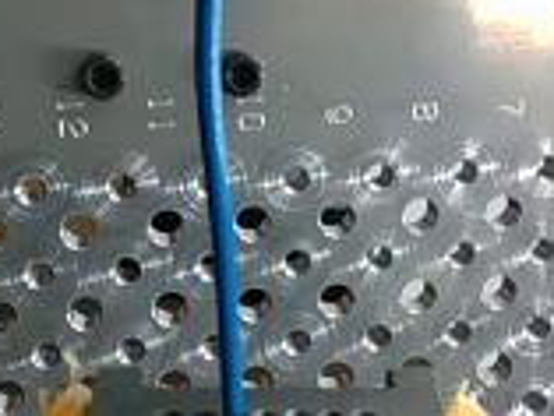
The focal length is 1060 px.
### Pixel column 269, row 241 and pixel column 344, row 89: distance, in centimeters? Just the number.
3.9

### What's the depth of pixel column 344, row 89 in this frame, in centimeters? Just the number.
24.2

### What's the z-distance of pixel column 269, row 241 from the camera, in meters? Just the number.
0.249

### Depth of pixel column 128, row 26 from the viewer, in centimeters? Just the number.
23.3

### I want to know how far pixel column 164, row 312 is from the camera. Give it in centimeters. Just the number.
25.5

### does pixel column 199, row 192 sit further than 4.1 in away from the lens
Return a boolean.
true

